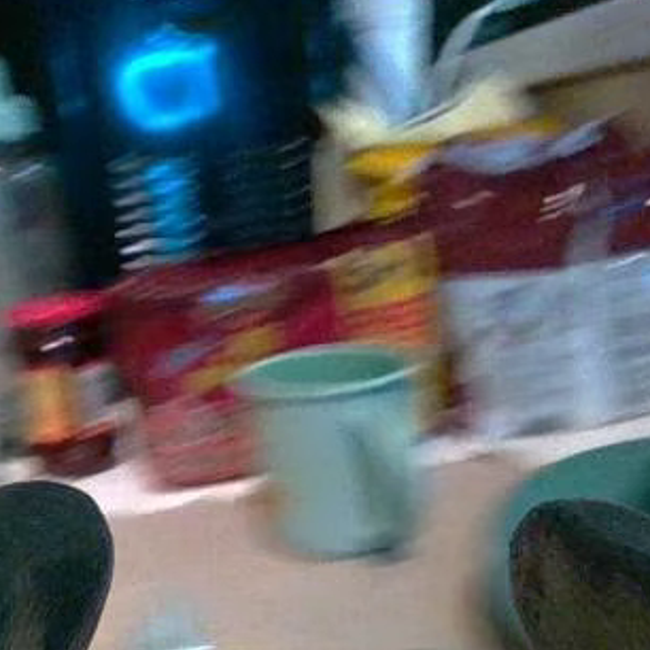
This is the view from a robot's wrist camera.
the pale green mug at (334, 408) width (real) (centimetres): 6.6
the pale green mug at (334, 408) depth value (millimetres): 357
